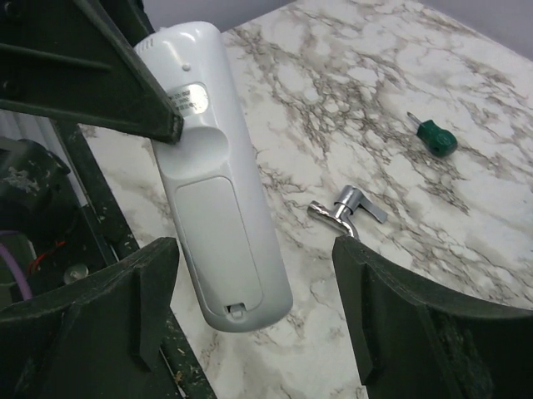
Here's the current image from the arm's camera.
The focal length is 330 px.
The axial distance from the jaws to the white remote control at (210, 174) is 1.8 centimetres.
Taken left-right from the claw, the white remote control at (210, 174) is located 1.9 centimetres to the left.
